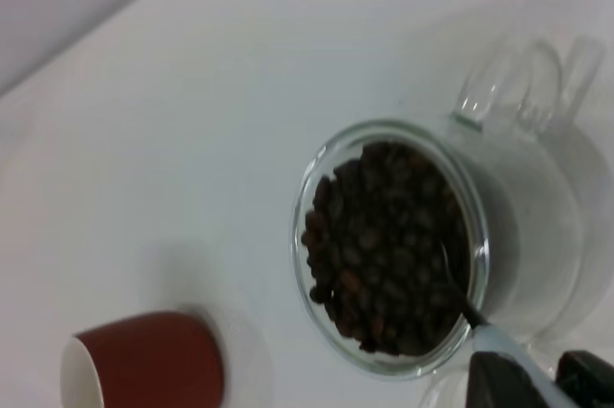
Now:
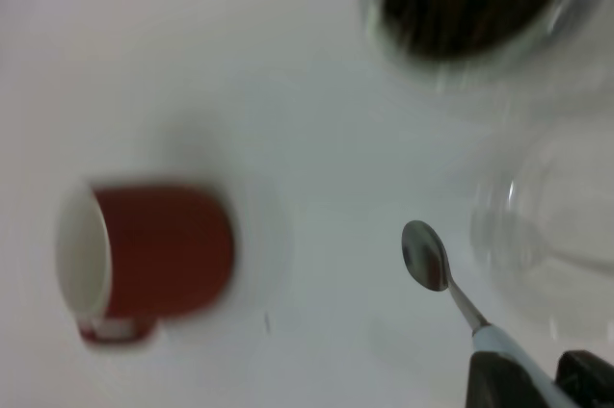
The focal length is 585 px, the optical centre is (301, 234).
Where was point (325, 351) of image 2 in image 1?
out of view
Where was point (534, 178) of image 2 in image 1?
hidden
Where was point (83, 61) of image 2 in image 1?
[89, 168]
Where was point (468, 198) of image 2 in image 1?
[421, 386]
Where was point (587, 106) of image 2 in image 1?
[517, 332]
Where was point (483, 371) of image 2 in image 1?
on the gripper
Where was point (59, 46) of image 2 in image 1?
[67, 148]
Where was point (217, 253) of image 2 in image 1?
[207, 385]
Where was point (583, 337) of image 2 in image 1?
out of view
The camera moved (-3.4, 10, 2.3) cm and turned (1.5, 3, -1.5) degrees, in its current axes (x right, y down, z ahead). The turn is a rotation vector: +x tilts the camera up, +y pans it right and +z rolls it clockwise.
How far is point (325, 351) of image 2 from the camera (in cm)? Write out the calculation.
In image 1: out of view, so can't triangulate
Estimated depth ≈ 33.3 cm
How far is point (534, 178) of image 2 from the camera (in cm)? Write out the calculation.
In image 1: hidden, so can't triangulate
Estimated depth ≈ 24.5 cm
